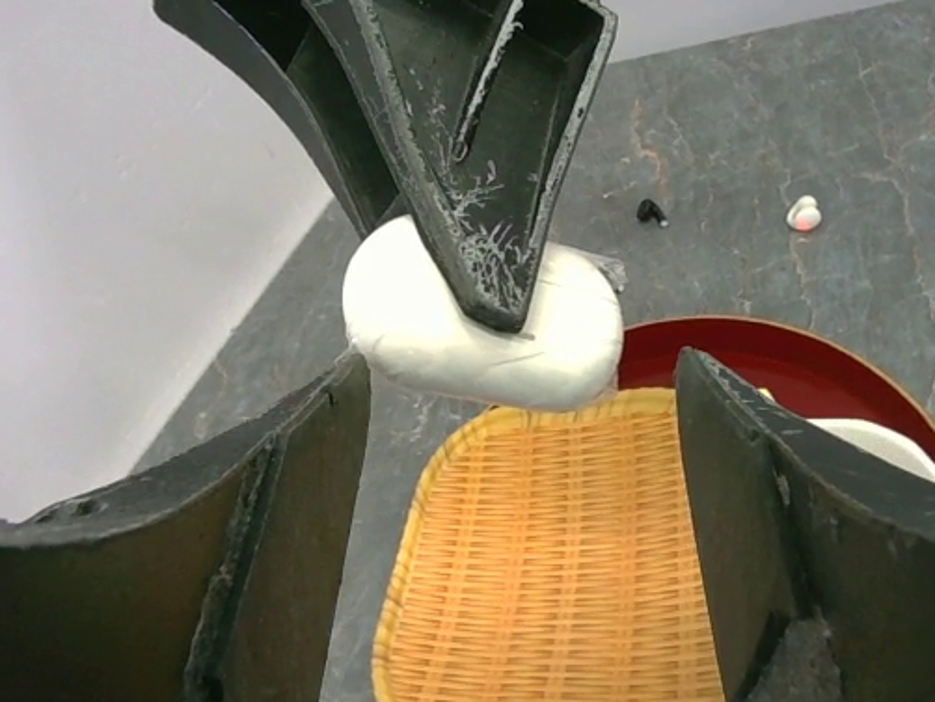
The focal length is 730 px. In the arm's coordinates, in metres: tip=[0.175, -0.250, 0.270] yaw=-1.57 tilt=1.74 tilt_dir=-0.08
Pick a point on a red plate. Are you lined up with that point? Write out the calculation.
Red plate: pixel (813, 378)
Where the gripper would land if it went straight down: (531, 380)
Gap right in the image ≈ 0.054 m
Gap up in the image ≈ 0.177 m
Image right, in the arm's axes = (cos(yaw), sin(yaw)) = (cos(-1.57), sin(-1.57)) = (0.001, -1.000)
Image up, in the arm's axes = (-sin(yaw), cos(yaw)) = (1.000, 0.001)
Move = gap right * image right + gap up * image up = 0.054 * (0.001, -1.000) + 0.177 * (1.000, 0.001) = (0.177, -0.054) m
Goal = tip + move = (0.175, -0.250) + (0.177, -0.054) = (0.352, -0.304) m
Distance to move = sqrt(0.177^2 + (-0.054)^2) = 0.185 m
Lined up (within 0.02 m)? 0.185 >= 0.02, so no
